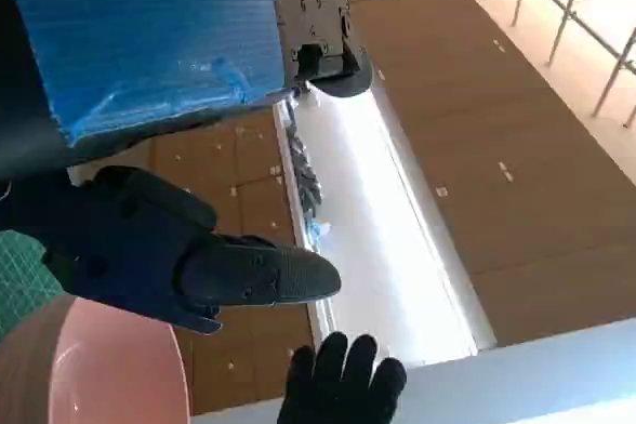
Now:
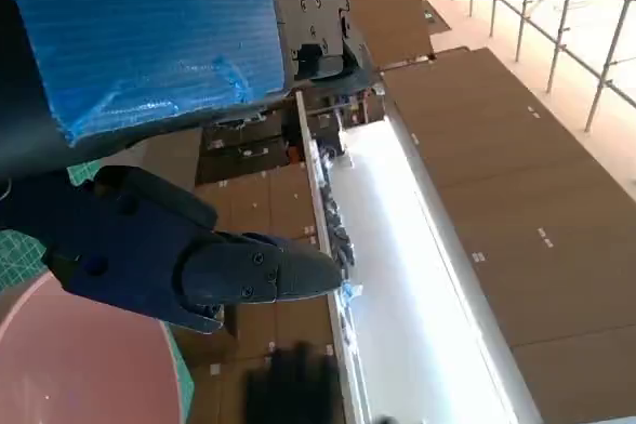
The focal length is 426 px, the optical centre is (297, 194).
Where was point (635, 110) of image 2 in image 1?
[597, 43]
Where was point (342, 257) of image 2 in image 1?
[309, 197]
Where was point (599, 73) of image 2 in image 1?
[565, 4]
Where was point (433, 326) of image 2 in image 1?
[397, 259]
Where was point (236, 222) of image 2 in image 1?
[198, 164]
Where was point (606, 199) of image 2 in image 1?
[564, 132]
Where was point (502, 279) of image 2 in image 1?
[463, 212]
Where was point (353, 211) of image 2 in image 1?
[319, 149]
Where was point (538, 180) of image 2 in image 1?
[500, 114]
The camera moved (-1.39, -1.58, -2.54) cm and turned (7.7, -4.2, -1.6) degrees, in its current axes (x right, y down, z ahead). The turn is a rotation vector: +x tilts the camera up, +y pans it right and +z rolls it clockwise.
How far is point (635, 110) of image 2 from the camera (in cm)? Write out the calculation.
Match in image 1: (597, 43)
Lens distortion: small
Corrected for the turn = (597, 43) rotated by (-7.7, 4.2, 1.6) degrees = (637, 107)
Disparity in y = 107 - 110 = -3 px, too small to triangulate
Depth by eye ≈ 254.7 cm
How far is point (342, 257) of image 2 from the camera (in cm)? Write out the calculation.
Match in image 1: (309, 197)
Lens distortion: small
Corrected for the turn = (309, 197) rotated by (-7.7, 4.2, 1.6) degrees = (340, 256)
Disparity in x = 340 - 342 = -2 px, too small to triangulate
Depth by eye ≈ 234.3 cm
